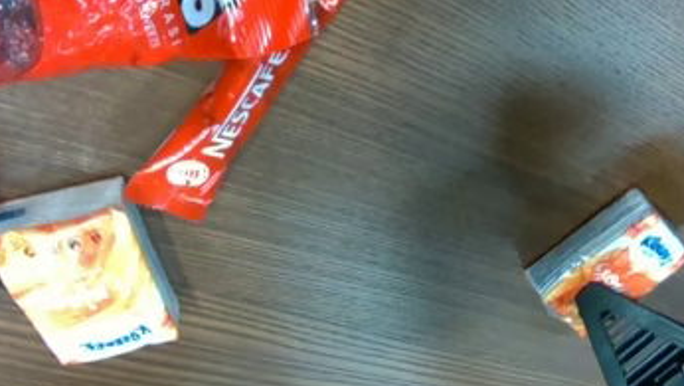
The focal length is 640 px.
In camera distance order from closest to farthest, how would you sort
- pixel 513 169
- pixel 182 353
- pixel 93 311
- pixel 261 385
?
pixel 93 311, pixel 513 169, pixel 182 353, pixel 261 385

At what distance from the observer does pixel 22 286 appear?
0.244 m

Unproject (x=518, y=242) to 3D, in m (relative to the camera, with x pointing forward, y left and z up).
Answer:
(0.332, -0.093, -0.026)

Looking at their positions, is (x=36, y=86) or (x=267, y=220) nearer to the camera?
(x=36, y=86)

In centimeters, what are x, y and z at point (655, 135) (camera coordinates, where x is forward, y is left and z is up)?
(30.8, -15.5, 2.8)

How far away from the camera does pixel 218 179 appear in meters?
0.248

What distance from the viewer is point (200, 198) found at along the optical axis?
251mm

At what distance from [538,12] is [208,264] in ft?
0.582

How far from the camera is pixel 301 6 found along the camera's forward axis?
20.9 cm

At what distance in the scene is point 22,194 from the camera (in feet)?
0.820

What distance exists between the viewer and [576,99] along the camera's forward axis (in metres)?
0.282

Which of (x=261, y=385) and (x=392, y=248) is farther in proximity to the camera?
(x=261, y=385)

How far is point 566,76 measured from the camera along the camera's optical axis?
0.273m

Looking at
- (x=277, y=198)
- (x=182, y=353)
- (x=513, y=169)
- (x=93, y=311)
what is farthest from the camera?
(x=182, y=353)

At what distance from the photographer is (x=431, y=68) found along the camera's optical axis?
0.256 metres

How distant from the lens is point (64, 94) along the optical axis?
0.751 ft

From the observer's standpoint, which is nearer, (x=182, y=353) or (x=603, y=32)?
(x=603, y=32)

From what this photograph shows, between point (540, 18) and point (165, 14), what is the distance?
147 mm

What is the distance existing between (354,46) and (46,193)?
0.424 ft

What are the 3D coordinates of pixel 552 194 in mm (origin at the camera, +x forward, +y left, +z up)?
(317, -106, -1)

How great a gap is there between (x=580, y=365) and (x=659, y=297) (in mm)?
70
